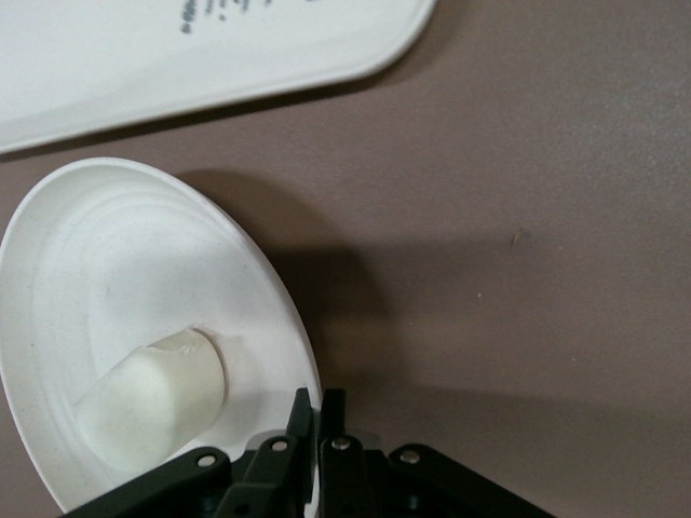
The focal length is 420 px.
Prompt: What distance is the tray at (x=162, y=64) from the camera at? Give it in mm. A rough figure will do.
Response: 188

Prompt: will need to grip the bun at (x=151, y=398), how wide is it
Give it in mm. A rough figure will do.
Response: 41

